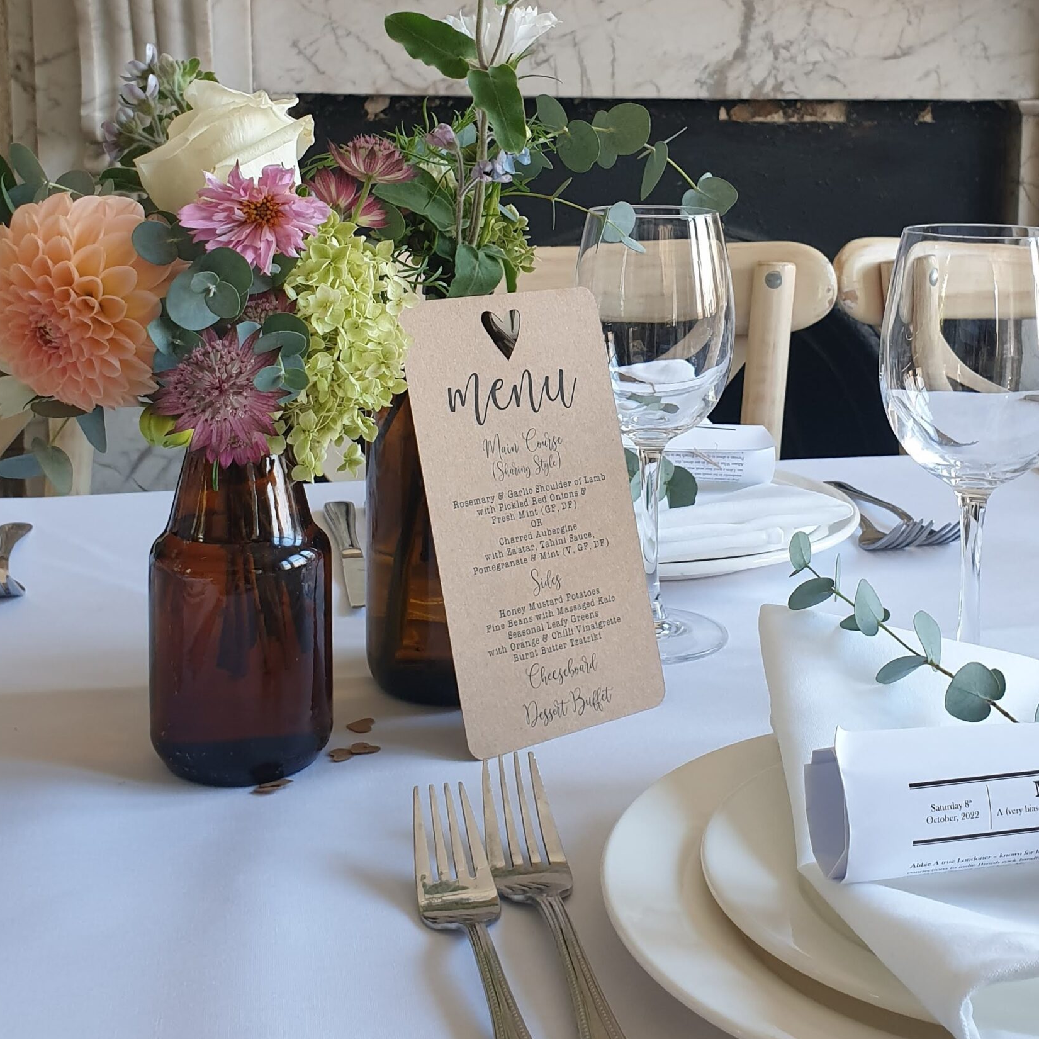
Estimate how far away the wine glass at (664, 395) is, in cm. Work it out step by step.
Opposite edges: (640, 204), (715, 652)
Real size across the line of sight ≈ 21.0 cm
Apparent size = √((715 − 640)² + (652 − 204)²) = 454 px
Focal length ≈ 1470 px
Depth = focal length × real size / apparent size = 1470 × 21.0 / 454 = 68.0 cm
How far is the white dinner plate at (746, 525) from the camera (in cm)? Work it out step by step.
Opposite edges: (658, 557), (851, 500)
Real size across the line of sight ≈ 11.3 cm
Apparent size = √((851 − 658)² + (557 − 500)²) = 201 px
Depth = focal length × real size / apparent size = 1470 × 11.3 / 201 = 82.6 cm
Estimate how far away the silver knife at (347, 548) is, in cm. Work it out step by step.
Opposite edges: (338, 500), (356, 608)
Real size across the line of sight ≈ 6.5 cm
Apparent size = √((356 − 338)² + (608 − 500)²) = 109 px
Depth = focal length × real size / apparent size = 1470 × 6.5 / 109 = 87.7 cm
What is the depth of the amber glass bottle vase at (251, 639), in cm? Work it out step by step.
Opposite edges: (240, 465), (240, 786)
Real size across the line of sight ≈ 12.5 cm
Apparent size = 786 − 465 = 321 px
Depth = focal length × real size / apparent size = 1470 × 12.5 / 321 = 57.2 cm
